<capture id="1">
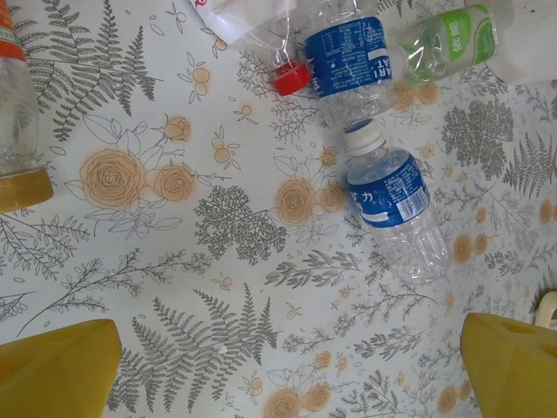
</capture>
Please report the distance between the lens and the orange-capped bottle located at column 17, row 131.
approximately 0.176 m
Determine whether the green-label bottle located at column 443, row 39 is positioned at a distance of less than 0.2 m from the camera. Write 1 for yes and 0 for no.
0
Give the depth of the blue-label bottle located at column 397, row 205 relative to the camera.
approximately 0.284 m
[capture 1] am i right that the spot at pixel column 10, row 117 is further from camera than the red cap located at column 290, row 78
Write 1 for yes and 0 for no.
0
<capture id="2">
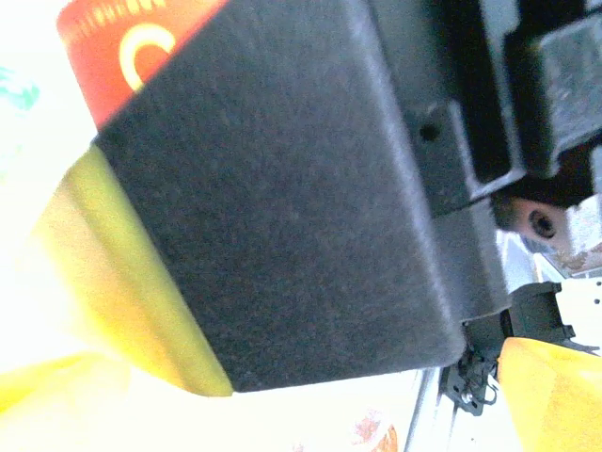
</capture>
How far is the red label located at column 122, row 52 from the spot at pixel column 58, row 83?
approximately 0.354 m
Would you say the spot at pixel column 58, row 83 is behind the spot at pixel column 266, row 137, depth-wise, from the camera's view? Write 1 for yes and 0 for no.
1
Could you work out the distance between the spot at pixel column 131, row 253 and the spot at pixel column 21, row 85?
approximately 0.304 m
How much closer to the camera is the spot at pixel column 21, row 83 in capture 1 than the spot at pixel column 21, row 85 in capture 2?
0.101 m
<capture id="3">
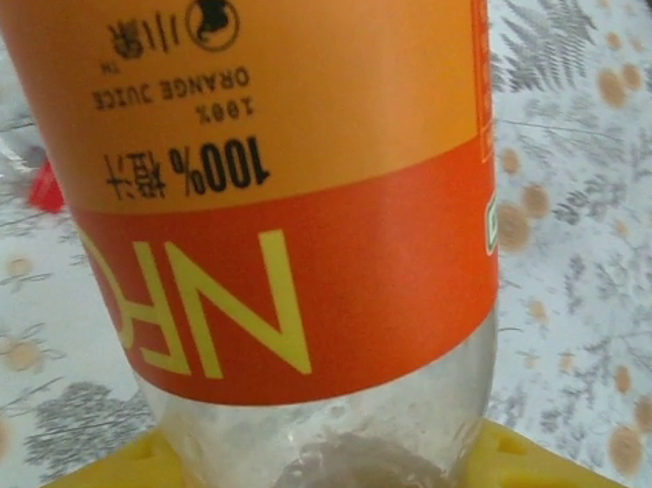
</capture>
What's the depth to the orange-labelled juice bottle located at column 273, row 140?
approximately 0.048 m
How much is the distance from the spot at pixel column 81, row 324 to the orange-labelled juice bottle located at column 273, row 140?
approximately 0.246 m
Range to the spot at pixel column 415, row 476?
approximately 0.071 m
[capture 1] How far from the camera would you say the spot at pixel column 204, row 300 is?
approximately 0.270 m
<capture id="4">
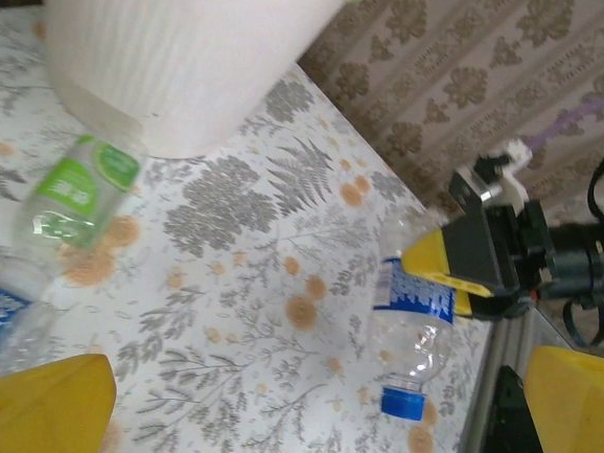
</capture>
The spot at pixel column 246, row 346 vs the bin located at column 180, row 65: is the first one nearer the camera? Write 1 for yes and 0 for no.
0
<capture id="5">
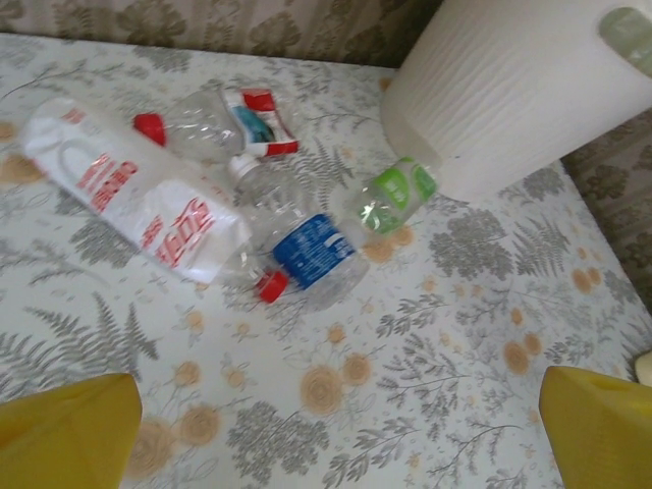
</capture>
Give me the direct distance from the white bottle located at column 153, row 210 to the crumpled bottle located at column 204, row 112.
approximately 0.121 m
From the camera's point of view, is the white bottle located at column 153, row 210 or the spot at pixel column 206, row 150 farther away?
the spot at pixel column 206, row 150
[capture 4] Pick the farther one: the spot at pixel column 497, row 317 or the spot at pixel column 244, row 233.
the spot at pixel column 244, row 233
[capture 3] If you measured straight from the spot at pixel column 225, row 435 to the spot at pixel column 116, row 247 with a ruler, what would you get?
approximately 0.027 m
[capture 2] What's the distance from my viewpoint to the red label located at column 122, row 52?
approximately 0.069 m
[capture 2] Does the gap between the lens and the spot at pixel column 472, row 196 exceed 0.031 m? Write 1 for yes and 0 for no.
1
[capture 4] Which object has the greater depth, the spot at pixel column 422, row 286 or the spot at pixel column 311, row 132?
the spot at pixel column 311, row 132
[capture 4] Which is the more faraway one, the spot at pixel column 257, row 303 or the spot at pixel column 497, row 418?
the spot at pixel column 497, row 418
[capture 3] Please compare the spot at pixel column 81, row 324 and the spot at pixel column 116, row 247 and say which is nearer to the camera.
the spot at pixel column 116, row 247
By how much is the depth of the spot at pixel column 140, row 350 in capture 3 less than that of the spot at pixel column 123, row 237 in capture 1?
0.171 m
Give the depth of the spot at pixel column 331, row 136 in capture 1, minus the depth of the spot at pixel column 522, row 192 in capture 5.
-0.309 m
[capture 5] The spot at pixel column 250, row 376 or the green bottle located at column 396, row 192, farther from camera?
the green bottle located at column 396, row 192
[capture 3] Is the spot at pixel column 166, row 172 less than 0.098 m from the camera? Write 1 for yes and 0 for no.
1
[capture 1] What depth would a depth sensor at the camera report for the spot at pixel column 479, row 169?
approximately 0.438 m
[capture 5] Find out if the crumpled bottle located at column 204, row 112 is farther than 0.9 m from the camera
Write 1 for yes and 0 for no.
0
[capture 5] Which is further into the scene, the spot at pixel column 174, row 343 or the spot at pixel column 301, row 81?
the spot at pixel column 301, row 81
